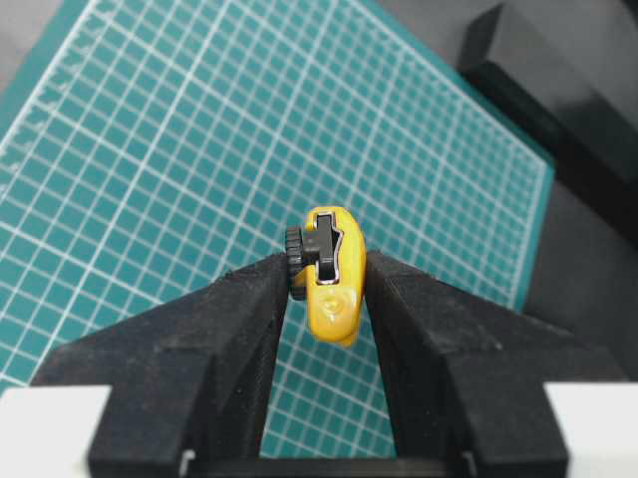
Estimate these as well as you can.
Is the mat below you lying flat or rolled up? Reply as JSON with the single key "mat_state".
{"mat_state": "flat"}
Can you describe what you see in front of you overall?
My two dark gripper fingers are at a small yellow object with a black part on it. Beneath it is a green mat marked with a pale grid, lying on a dark grey surface. A dark, box-like object sits at the upper right.
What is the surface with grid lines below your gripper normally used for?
Protecting a table while cutting
As seen in the photo, which lies farther from the camera: pixel (27, 376) or the point at pixel (329, 274)?
Pixel (27, 376)
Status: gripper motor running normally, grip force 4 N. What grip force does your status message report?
The reported grip force is 4 N.
